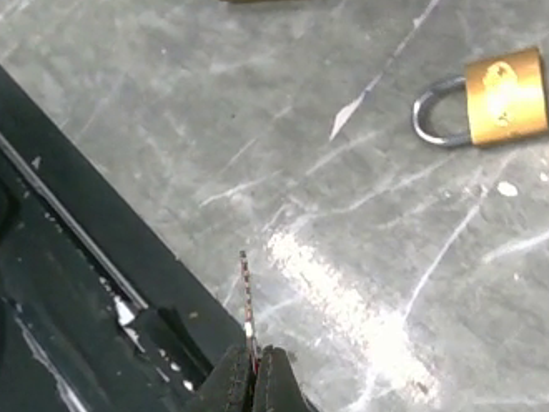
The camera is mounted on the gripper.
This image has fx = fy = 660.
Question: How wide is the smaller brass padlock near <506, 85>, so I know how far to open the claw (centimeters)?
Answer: Approx. 3.7 centimeters.

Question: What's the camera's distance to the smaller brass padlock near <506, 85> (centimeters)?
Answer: Approx. 27.4 centimeters.

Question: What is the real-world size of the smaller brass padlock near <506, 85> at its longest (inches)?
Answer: Approx. 2.2 inches.

